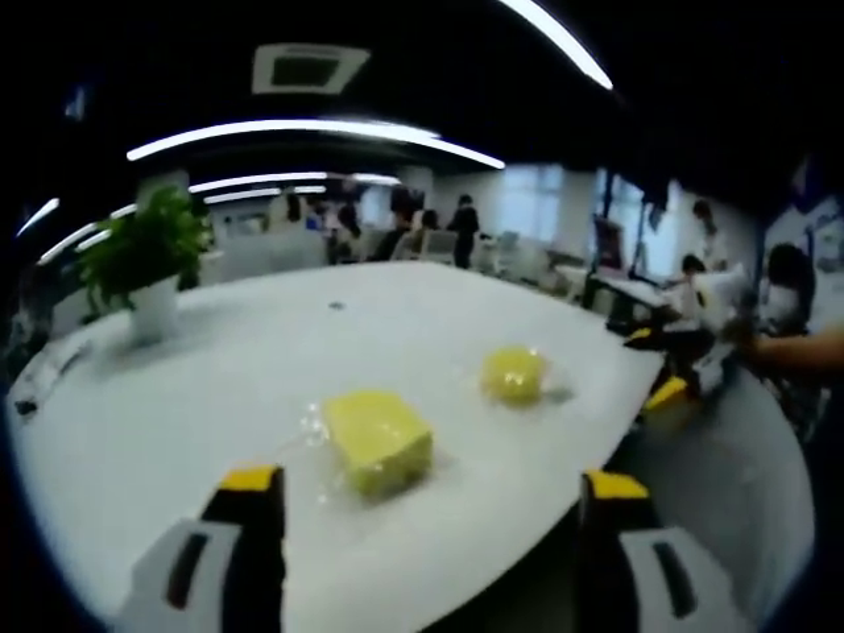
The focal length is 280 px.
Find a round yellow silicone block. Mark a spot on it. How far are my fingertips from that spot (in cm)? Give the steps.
Where the fingertips would meet: at (428, 451), depth ≈ 12.4 cm
Round yellow silicone block: at (514, 369), depth ≈ 32.3 cm
Ahead = object depth − fingertip depth = 32.3 − 12.4 = 19.9 cm
Right of the fingertips ≈ 10.0 cm
Down from the fingertips ≈ -2.0 cm
Total distance = √(ahead² + right² + down²) = √(19.9² + 10.0² + (-2.0)²) = 22.4 cm
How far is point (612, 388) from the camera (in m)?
0.373
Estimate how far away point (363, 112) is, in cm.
296.2
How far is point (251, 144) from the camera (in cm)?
299.4
